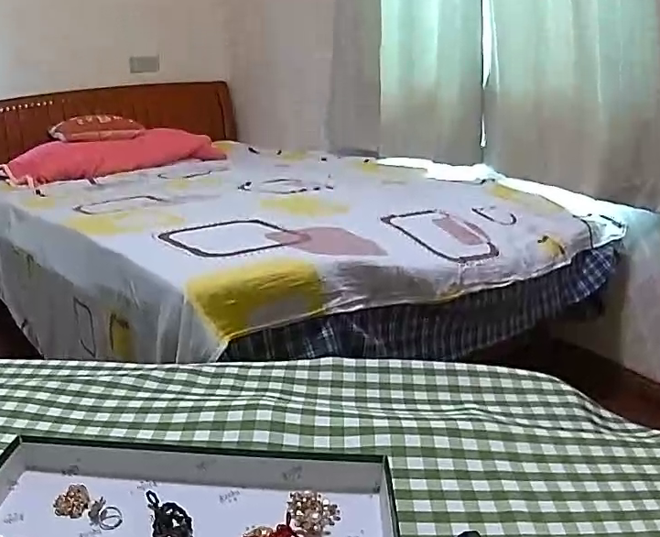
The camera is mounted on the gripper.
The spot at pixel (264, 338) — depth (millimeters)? 813
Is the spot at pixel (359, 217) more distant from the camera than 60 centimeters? Yes.
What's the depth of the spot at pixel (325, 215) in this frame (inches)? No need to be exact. 49
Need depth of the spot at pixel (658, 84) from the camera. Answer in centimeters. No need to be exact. 141
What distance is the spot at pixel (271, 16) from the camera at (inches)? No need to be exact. 107
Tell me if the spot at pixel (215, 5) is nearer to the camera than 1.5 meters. No.
